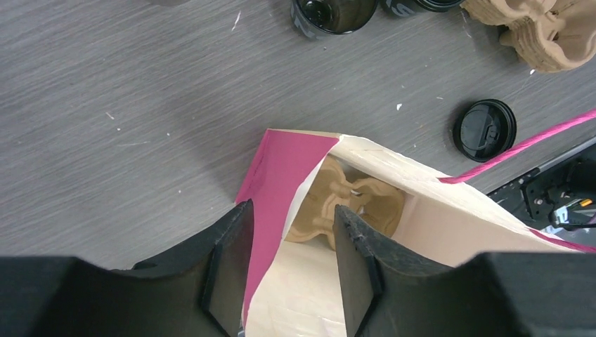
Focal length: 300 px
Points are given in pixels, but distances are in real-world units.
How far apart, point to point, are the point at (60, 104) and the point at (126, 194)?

0.125m.

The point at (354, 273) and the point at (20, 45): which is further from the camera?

The point at (20, 45).

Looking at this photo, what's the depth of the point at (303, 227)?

0.369m.

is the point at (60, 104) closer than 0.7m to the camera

Yes.

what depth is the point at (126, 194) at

0.375m.

